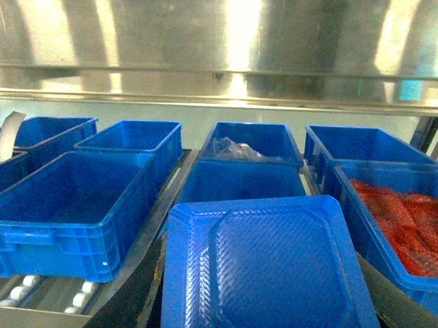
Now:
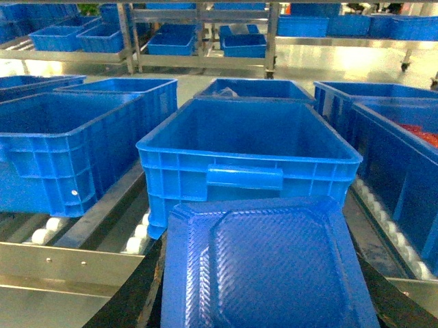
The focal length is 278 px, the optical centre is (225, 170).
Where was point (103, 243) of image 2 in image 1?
hidden
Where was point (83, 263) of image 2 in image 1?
hidden
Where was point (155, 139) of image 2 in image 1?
hidden
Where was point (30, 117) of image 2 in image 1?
[57, 176]
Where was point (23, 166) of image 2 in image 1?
[65, 246]
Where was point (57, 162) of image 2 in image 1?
[93, 244]
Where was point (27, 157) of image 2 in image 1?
[69, 240]
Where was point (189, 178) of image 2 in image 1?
hidden
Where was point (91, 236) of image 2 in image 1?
hidden
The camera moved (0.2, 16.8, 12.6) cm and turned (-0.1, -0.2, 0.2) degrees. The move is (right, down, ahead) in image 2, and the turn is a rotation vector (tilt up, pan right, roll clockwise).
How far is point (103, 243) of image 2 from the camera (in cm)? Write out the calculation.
Match in image 1: hidden, so can't triangulate
Depth by eye ≈ 46.9 cm
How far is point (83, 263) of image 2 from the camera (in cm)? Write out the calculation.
Match in image 1: hidden, so can't triangulate
Depth by eye ≈ 41.5 cm
